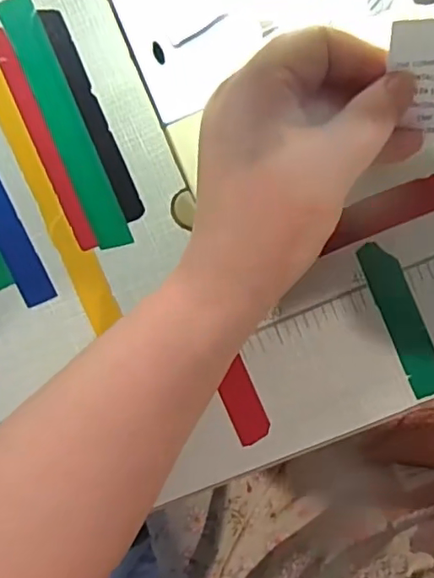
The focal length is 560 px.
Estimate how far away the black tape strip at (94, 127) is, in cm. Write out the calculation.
Edge pixels: (47, 9), (137, 219)
Actual span ≈ 10.9 cm
Apparent span = √((137 − 47)² + (219 − 9)²) = 228 px
Depth = focal length × actual span / apparent span = 560 × 10.9 / 228 = 26.8 cm
